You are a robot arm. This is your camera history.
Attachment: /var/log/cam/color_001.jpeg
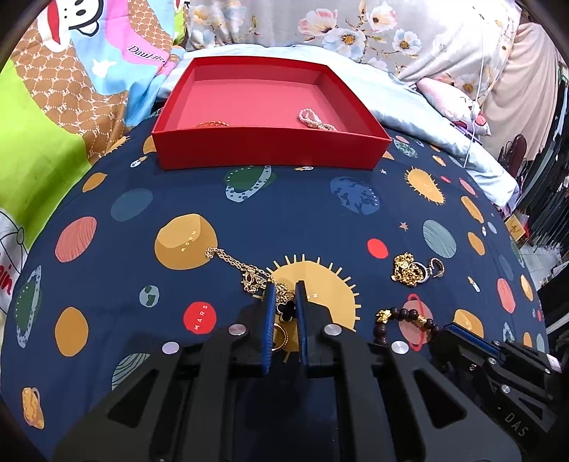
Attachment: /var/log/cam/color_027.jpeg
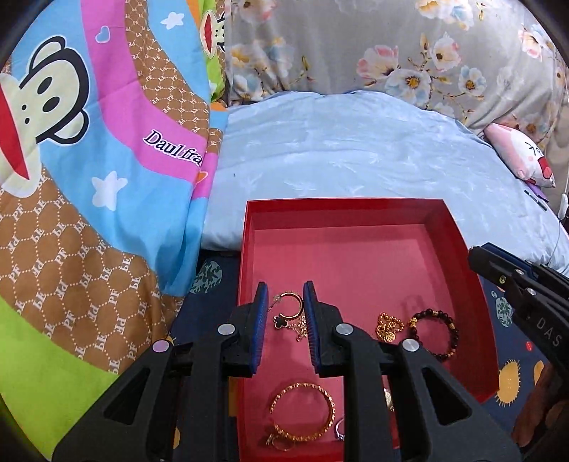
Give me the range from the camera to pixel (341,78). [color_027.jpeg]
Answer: 73.7 centimeters
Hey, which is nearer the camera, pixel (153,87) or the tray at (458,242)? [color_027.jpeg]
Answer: The tray at (458,242)
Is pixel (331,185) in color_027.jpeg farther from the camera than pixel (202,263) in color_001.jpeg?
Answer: Yes
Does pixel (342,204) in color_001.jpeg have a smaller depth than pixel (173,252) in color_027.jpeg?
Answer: Yes
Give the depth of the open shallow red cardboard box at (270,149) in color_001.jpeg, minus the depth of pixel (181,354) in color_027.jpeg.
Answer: 12.9 centimeters
